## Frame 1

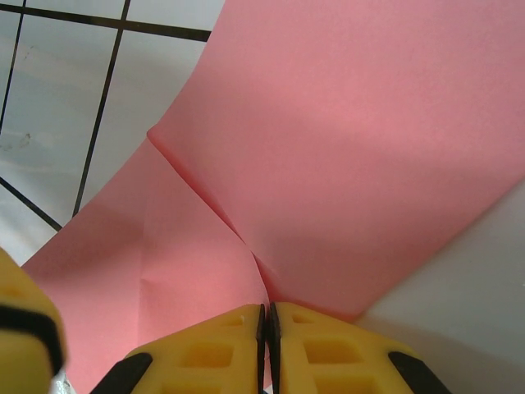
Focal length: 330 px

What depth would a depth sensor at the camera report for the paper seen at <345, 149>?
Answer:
86 mm.
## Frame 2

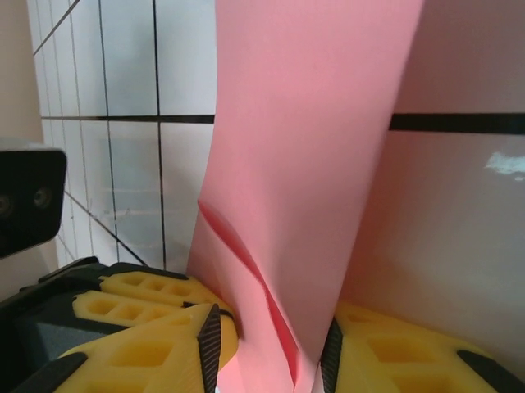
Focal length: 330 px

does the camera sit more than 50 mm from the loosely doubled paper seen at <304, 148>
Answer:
Yes.
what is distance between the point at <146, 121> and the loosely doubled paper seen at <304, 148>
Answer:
135 mm.
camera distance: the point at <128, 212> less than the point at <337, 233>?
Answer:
No.
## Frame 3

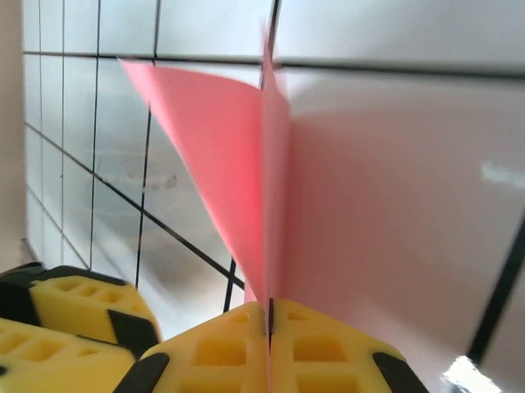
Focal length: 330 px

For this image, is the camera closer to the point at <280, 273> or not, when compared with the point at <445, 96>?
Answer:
No.
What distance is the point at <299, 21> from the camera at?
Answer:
121 mm.
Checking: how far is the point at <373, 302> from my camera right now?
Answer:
109 mm.
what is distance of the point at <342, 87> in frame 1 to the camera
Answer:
87 mm.
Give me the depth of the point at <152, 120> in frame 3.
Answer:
206 mm.
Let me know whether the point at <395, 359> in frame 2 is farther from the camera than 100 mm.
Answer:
No.
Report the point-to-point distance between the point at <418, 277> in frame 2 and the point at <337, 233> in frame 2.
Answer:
22 mm.
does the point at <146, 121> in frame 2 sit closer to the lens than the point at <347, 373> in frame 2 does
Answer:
No.
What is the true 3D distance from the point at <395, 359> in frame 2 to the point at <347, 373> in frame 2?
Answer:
14 mm.
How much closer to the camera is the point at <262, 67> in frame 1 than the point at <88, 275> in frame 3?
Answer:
60 mm.
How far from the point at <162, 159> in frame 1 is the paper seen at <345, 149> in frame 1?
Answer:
70 mm.
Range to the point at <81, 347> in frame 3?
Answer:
112 mm.
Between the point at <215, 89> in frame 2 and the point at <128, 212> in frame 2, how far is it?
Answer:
147 mm.
